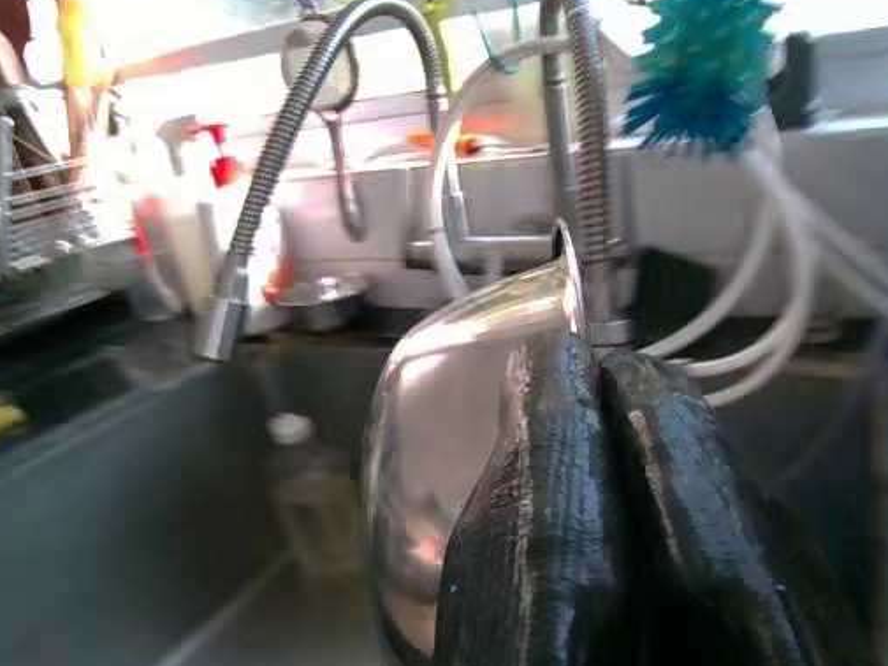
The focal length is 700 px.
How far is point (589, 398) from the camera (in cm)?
7.7
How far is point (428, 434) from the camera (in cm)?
12.4
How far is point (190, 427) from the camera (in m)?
0.599
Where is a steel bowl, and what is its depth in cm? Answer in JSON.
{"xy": [320, 304], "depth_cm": 62.2}
